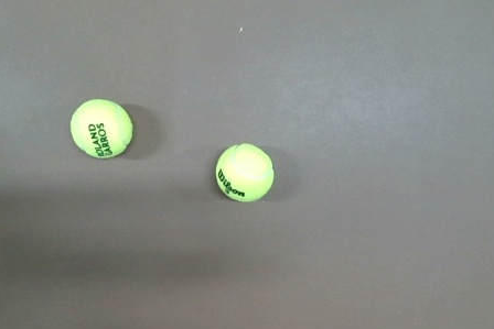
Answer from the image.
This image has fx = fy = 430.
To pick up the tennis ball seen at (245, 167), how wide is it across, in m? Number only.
0.066
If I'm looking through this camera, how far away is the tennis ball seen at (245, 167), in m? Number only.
0.474
